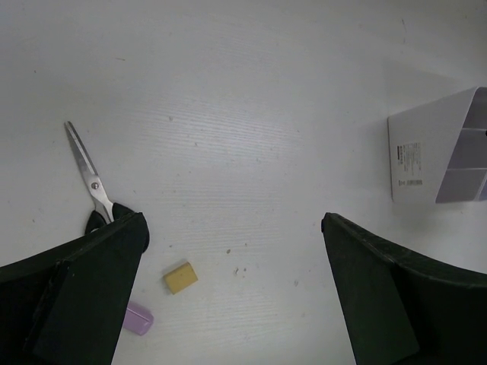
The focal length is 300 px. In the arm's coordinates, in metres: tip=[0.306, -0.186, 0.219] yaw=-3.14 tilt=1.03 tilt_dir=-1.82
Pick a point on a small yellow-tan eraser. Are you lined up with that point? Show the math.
Small yellow-tan eraser: pixel (181, 277)
Where the gripper would land if it went straight down: (171, 215)
Gap right in the picture ≈ 0.011 m
Gap up in the picture ≈ -0.069 m
Picture right, in the arm's axes = (cos(yaw), sin(yaw)) = (cos(-3.14), sin(-3.14)) = (-1.000, -0.002)
Picture up, in the arm's axes = (-sin(yaw), cos(yaw)) = (0.002, -1.000)
Move = gap right * picture right + gap up * picture up = 0.011 * (-1.000, -0.002) + (-0.069) * (0.002, -1.000) = (-0.011, 0.069) m
Goal = tip + move = (0.306, -0.186) + (-0.011, 0.069) = (0.295, -0.117) m
Length of the move = sqrt((-0.011)^2 + 0.069^2) = 0.070 m
Lined up (within 0.02 m)? 0.070 >= 0.02, so no
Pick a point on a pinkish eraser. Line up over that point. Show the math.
Pinkish eraser: pixel (139, 319)
Where the gripper would land if it went straight down: (171, 215)
Gap right in the picture ≈ -0.033 m
Gap up in the picture ≈ -0.110 m
Picture right, in the arm's axes = (cos(yaw), sin(yaw)) = (cos(-3.14), sin(-3.14)) = (-1.000, -0.002)
Picture up, in the arm's axes = (-sin(yaw), cos(yaw)) = (0.002, -1.000)
Move = gap right * picture right + gap up * picture up = -0.033 * (-1.000, -0.002) + (-0.110) * (0.002, -1.000) = (0.033, 0.110) m
Goal = tip + move = (0.306, -0.186) + (0.033, 0.110) = (0.339, -0.076) m
Length of the move = sqrt(0.033^2 + 0.110^2) = 0.115 m
Lined up before the move (within 0.02 m)? 0.115 >= 0.02, so no
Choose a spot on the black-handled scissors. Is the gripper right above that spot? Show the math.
Black-handled scissors: pixel (107, 211)
Where the gripper would land if it went straight down: (171, 215)
Gap right in the picture ≈ -0.067 m
Gap up in the picture ≈ 0.004 m
Picture right, in the arm's axes = (cos(yaw), sin(yaw)) = (cos(-3.14), sin(-3.14)) = (-1.000, -0.002)
Picture up, in the arm's axes = (-sin(yaw), cos(yaw)) = (0.002, -1.000)
Move = gap right * picture right + gap up * picture up = -0.067 * (-1.000, -0.002) + 0.004 * (0.002, -1.000) = (0.067, -0.004) m
Goal = tip + move = (0.306, -0.186) + (0.067, -0.004) = (0.373, -0.190) m
Length of the move = sqrt(0.067^2 + (-0.004)^2) = 0.067 m
Lined up (within 0.02 m)? 0.067 >= 0.02, so no
